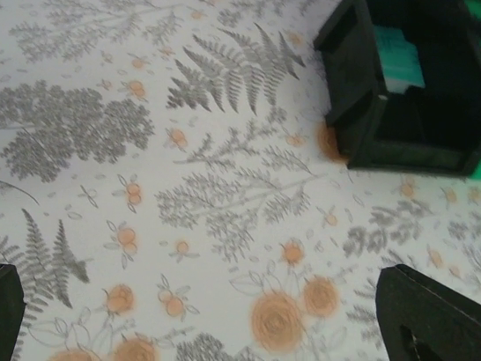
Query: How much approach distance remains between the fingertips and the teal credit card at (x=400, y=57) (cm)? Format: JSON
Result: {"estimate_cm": 32.4}
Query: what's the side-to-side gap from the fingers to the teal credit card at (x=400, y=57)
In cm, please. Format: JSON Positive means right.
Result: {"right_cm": 20.6}
